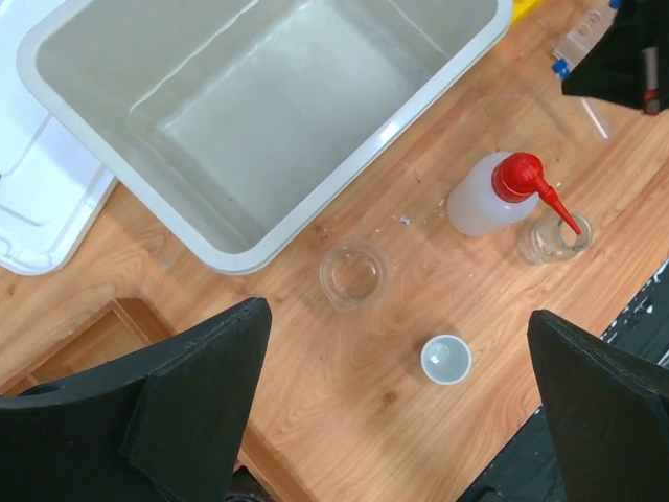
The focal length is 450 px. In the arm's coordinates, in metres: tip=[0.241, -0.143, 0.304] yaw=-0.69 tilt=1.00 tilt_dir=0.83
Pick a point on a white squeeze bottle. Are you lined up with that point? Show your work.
White squeeze bottle: pixel (493, 199)
Where the gripper would land, going straight down: (376, 312)
Error right in the picture ~ 0.086 m
Error up in the picture ~ 0.088 m
Picture right, in the arm's axes = (cos(yaw), sin(yaw)) = (cos(-0.69), sin(-0.69)) = (0.771, -0.637)
Picture up, in the arm's axes = (-sin(yaw), cos(yaw)) = (0.637, 0.771)
Move = error right * picture right + error up * picture up = 0.086 * (0.771, -0.637) + 0.088 * (0.637, 0.771) = (0.122, 0.013) m
Goal = tip + move = (0.241, -0.143) + (0.122, 0.013) = (0.363, -0.130) m
Distance to move = sqrt(0.122**2 + 0.013**2) = 0.123 m
Lined up (within 0.02 m)? 0.123 >= 0.02, so no
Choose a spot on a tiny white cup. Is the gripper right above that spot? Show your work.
Tiny white cup: pixel (444, 350)
Where the gripper would land, going straight down: (376, 312)
Error right in the picture ~ 0.064 m
Error up in the picture ~ -0.034 m
Picture right, in the arm's axes = (cos(yaw), sin(yaw)) = (cos(-0.69), sin(-0.69)) = (0.771, -0.637)
Picture up, in the arm's axes = (-sin(yaw), cos(yaw)) = (0.637, 0.771)
Move = error right * picture right + error up * picture up = 0.064 * (0.771, -0.637) + (-0.034) * (0.637, 0.771) = (0.028, -0.067) m
Goal = tip + move = (0.241, -0.143) + (0.028, -0.067) = (0.269, -0.210) m
Distance to move = sqrt(0.028**2 + (-0.067)**2) = 0.073 m
Lined up (within 0.02 m)? 0.073 >= 0.02, so no
